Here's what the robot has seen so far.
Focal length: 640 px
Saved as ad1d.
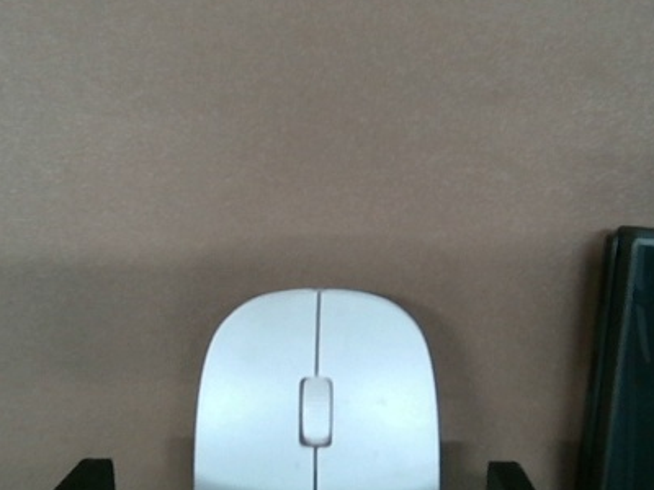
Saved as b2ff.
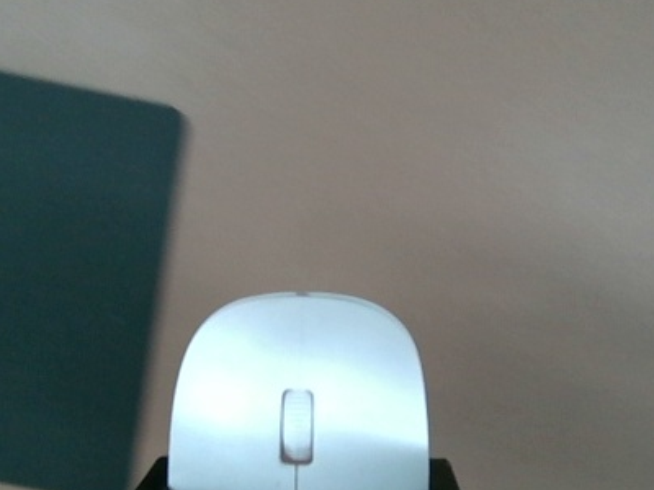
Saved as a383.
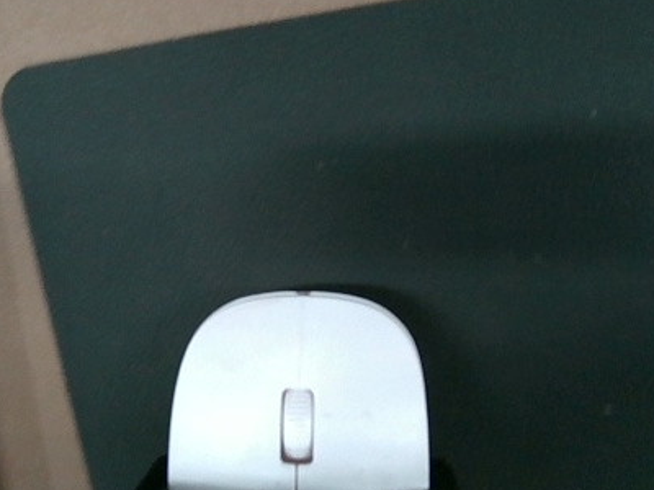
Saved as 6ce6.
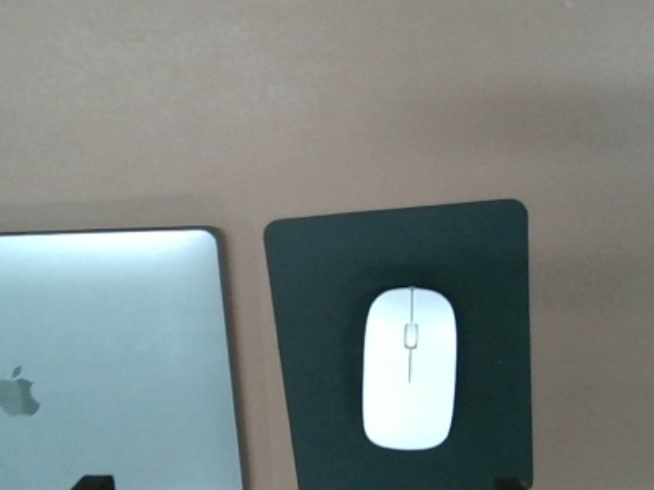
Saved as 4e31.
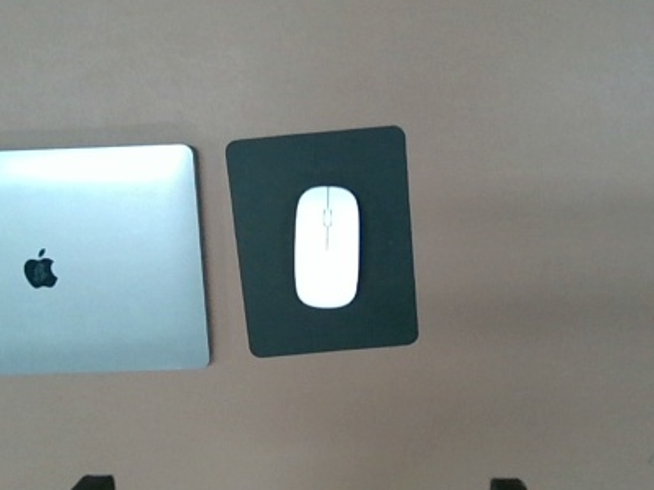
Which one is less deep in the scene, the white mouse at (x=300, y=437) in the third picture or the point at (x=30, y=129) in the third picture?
The white mouse at (x=300, y=437) in the third picture sits closer.
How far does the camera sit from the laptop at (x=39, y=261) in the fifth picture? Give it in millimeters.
Maybe 590mm.
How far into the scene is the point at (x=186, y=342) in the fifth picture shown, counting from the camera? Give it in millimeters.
Looks like 604mm.
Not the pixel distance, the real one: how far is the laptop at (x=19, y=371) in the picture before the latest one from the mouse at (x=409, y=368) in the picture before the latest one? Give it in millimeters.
Looks like 263mm.
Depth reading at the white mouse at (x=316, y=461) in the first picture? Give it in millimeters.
Roughly 138mm from the viewpoint.
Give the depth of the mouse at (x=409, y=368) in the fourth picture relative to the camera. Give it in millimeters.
389mm from the camera.
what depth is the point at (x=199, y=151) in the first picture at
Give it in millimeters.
Estimated at 161mm.
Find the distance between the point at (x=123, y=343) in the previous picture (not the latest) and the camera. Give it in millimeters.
Close to 417mm.
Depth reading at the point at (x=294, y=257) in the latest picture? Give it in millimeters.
About 576mm from the camera.
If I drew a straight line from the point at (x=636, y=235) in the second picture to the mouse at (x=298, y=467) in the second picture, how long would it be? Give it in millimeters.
Straight line: 248mm.
